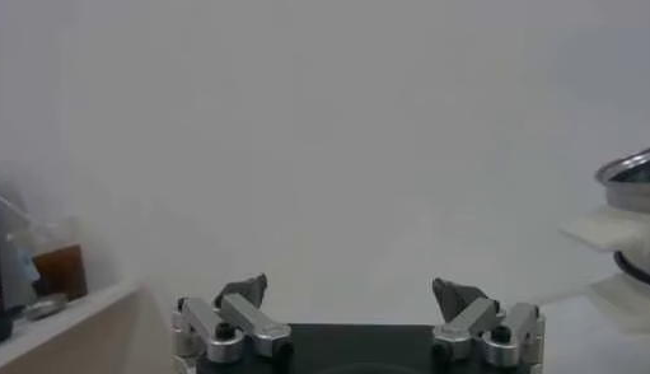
What distance is point (x=529, y=85) from the camera at in centimetres? Reply in plain English. From the lens, point (x=529, y=85) is about 61.6 cm away.
Guess how far point (x=71, y=87) is from the lens. In centimetres, please. Reply in plain English. From the viewpoint of this photo, point (x=71, y=87) is 69.6 cm away.
Depth to point (x=235, y=140), please. In centimetres, please. Reply in plain English. The range from the camera to point (x=235, y=140) is 67.2 cm.
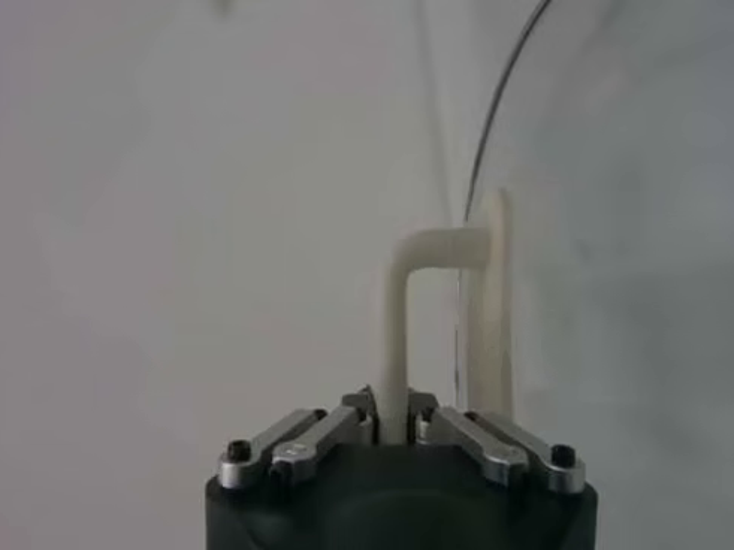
What distance is point (x=407, y=26) from the camera at in centimetres? Reply in plain English. From the lens, point (x=407, y=26) is about 57.6 cm away.
Guess how far point (x=257, y=102) is from the lens. In centimetres, please. Reply in plain English. From the viewpoint of this photo, point (x=257, y=102) is 56.2 cm away.
Depth to point (x=359, y=381), please. In centimetres, please. Reply in plain English. The range from the camera to point (x=359, y=381) is 55.2 cm.
